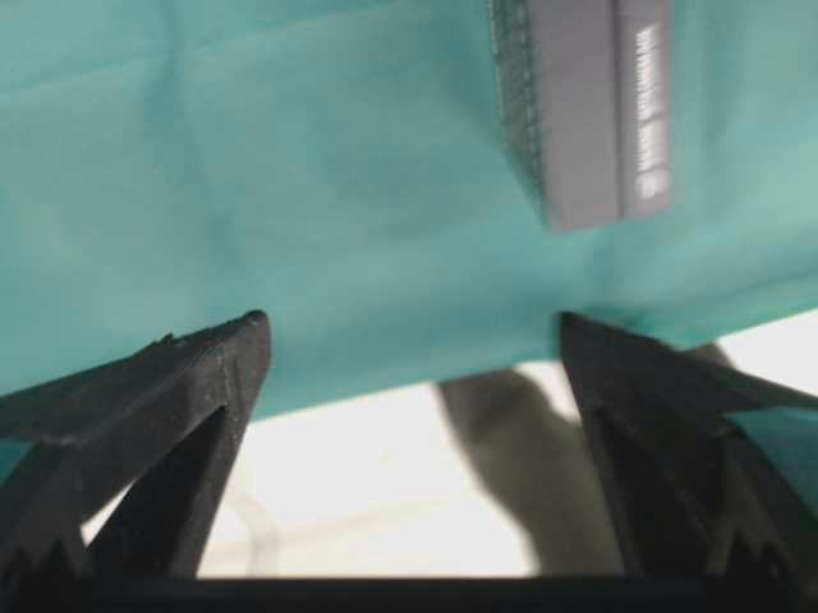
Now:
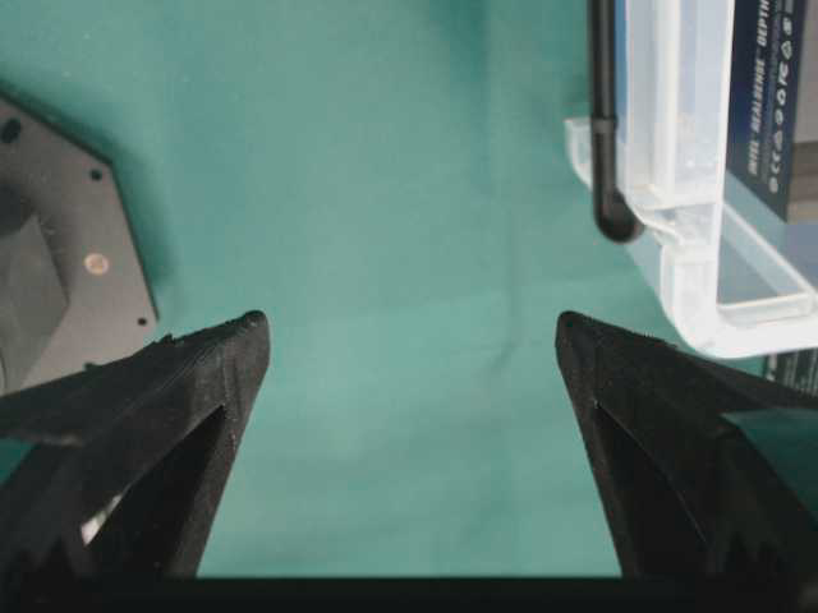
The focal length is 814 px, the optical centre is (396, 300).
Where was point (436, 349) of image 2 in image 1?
[86, 59]
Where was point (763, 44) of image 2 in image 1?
out of view
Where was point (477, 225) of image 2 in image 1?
out of view
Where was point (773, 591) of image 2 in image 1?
on the gripper
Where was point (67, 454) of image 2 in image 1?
on the gripper
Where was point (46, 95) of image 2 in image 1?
out of view
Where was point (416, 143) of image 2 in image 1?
out of view
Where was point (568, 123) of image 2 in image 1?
out of view
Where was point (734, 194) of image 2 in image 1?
out of view
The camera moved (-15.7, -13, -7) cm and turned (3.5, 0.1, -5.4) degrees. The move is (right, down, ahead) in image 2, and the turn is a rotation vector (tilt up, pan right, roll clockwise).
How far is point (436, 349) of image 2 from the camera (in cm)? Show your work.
Match in image 1: (86, 59)
Lens distortion: small
Without the rotation = (86, 59) rotated by (-3.5, -0.1, 5.4) degrees = (111, 84)
Disparity in x = 111 - 436 = -325 px
Pixels from centre = 111 - 396 = -285 px
Depth = (focal length * move right - pixels from centre * move ahead) / disparity = (814 * (-15.7) - (-285) * (-7)) / (-325) = (-12779.8 - 1995) / (-325) = -14774.8 / (-325) = 45.5 cm
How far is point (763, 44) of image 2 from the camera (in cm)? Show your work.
Match in image 1: out of view, so can't triangulate
Depth: about 29.7 cm
